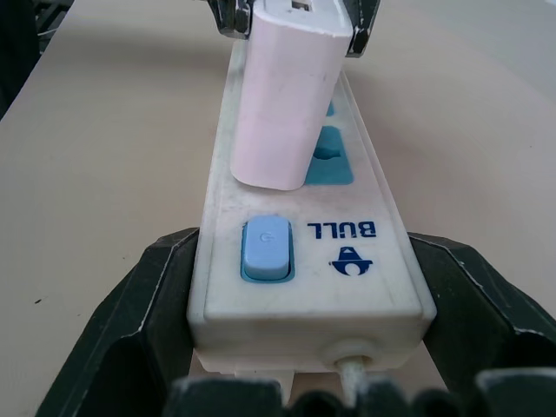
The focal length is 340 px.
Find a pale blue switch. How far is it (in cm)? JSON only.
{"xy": [265, 254], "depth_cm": 7.9}
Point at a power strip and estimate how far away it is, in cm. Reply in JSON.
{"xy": [350, 295], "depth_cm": 7.6}
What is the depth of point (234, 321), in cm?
7.2
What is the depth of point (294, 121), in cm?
8.5
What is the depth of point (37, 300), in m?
0.10
